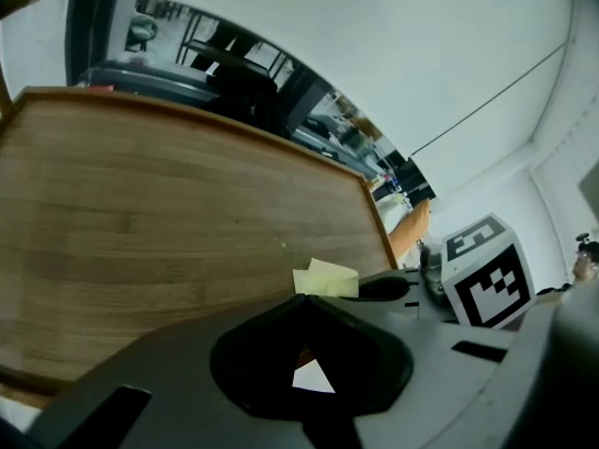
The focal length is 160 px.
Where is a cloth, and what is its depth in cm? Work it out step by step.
Pixel: (326, 279)
Opposite edges: (293, 275), (358, 280)
Size in pixels = sqrt((358 - 293)**2 + (280 - 275)**2) = 65 px
True size ~ 7.6 cm
Distance = focal length * true size / size in pixels = 160 * 7.6 / 65 = 18.7 cm
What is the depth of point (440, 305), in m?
0.100
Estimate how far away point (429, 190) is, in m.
1.831
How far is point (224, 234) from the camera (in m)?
0.155
